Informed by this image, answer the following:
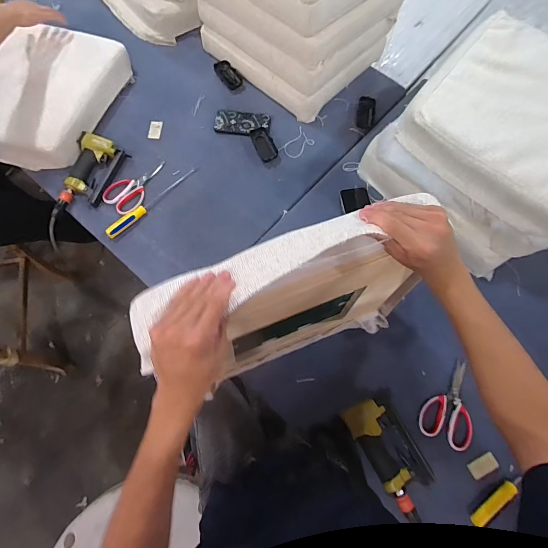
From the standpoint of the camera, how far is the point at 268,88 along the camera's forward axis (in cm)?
106.9

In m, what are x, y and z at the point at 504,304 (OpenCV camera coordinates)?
(0.578, 0.078, 0.868)

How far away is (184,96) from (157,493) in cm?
106.1

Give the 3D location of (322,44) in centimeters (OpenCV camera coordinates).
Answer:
(12.3, -58.7, 88.3)

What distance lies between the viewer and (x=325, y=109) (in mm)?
1094

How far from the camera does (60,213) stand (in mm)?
918

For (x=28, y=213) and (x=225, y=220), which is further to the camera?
(x=28, y=213)

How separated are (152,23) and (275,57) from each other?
0.507 m

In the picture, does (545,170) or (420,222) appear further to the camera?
(545,170)

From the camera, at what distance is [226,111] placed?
1049 mm

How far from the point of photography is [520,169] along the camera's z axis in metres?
0.712

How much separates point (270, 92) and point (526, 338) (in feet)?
3.237

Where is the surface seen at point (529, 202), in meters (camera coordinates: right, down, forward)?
(0.525, -0.148, 0.711)

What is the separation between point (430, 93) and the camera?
2.559 feet

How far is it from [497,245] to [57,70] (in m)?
1.252

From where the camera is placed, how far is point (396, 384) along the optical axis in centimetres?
78.3

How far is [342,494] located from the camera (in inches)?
19.90

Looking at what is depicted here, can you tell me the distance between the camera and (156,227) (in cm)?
90.4

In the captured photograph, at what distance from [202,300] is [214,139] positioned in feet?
2.602

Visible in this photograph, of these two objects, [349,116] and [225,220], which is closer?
[225,220]

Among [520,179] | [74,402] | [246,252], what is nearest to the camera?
[246,252]

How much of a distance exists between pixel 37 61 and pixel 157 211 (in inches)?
22.55

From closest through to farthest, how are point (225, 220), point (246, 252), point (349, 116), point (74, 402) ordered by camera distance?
point (246, 252), point (225, 220), point (349, 116), point (74, 402)
